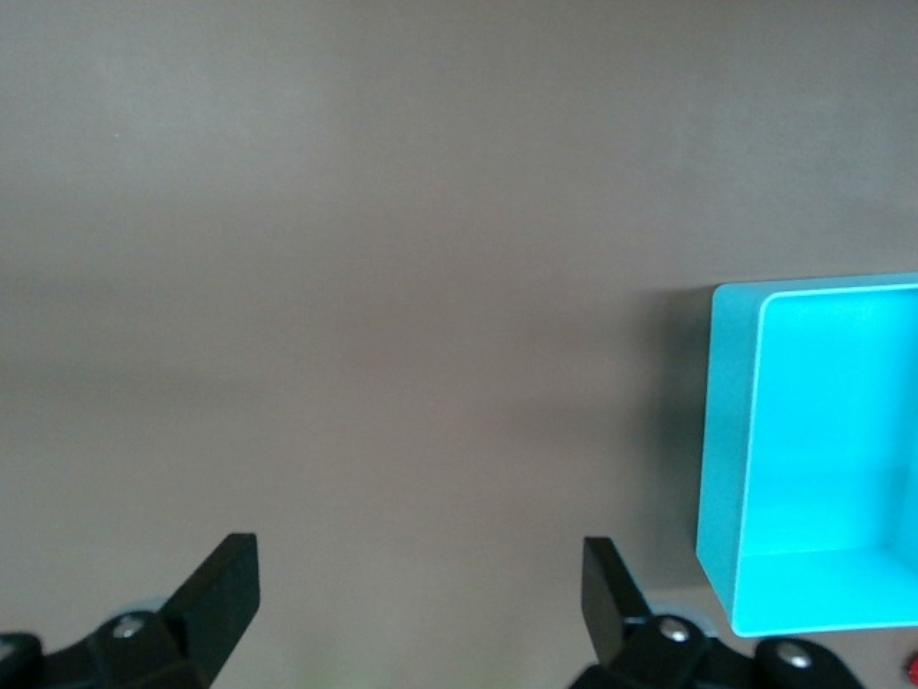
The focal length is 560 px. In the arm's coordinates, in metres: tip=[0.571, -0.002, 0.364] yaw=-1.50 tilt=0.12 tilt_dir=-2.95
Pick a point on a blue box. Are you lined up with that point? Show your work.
Blue box: pixel (727, 431)
Going straight down, the gripper lands at: (440, 317)
Offset right in the picture ≈ 0.259 m
Offset up in the picture ≈ -0.100 m
Picture right, in the arm's axes = (cos(yaw), sin(yaw)) = (cos(-1.50), sin(-1.50)) = (0.071, -0.997)
Picture up, in the arm's axes = (-sin(yaw), cos(yaw)) = (0.997, 0.071)
Move = offset right * picture right + offset up * picture up = 0.259 * (0.071, -0.997) + (-0.100) * (0.997, 0.071) = (-0.081, -0.265) m
New position = tip + move = (0.571, -0.002) + (-0.081, -0.265) = (0.490, -0.267) m
Length of the move = sqrt((-0.081)^2 + (-0.265)^2) = 0.277 m
Lined up (within 0.02 m)? 0.277 >= 0.02, so no
